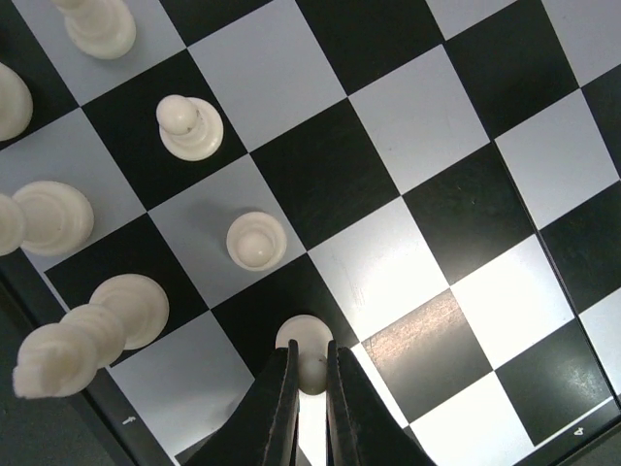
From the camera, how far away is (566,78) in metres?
0.11

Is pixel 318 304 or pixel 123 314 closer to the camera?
pixel 123 314

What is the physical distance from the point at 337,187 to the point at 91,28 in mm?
71

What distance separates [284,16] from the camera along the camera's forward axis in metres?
0.10

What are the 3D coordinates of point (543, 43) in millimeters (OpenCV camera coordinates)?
(68, -56, 110)

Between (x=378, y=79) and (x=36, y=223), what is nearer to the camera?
(x=36, y=223)

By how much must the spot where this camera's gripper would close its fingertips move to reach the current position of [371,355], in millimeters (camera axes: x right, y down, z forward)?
(17, 3, 17)

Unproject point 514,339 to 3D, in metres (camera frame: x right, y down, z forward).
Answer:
(0.064, 0.032, 0.118)

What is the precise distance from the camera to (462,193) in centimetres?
11.1

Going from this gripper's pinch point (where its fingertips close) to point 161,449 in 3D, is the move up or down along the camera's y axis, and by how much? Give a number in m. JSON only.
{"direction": "down", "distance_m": 0.028}

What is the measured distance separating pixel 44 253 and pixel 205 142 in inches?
1.94

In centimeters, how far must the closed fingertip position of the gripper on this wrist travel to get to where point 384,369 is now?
2.9

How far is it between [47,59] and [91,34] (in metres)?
0.02

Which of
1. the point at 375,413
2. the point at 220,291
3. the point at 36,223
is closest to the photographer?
the point at 375,413

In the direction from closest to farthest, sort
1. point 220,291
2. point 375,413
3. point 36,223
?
point 375,413 < point 36,223 < point 220,291

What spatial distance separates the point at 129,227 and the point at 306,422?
0.07 meters

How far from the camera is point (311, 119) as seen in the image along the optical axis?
10.4 cm

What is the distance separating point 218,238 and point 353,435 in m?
0.07

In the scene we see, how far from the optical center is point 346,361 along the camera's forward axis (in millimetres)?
80

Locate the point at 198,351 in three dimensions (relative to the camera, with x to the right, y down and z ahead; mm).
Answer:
(-32, 33, 106)

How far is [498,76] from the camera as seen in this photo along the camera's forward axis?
4.32 inches

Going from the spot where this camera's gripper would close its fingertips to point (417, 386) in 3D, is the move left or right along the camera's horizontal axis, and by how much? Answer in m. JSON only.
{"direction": "right", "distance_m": 0.032}

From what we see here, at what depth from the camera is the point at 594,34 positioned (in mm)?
112

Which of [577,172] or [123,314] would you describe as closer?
[123,314]

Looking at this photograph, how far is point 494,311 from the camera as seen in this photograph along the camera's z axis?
0.381 feet

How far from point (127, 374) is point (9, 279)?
1.57 inches

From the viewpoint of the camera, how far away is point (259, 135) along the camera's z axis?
0.10m
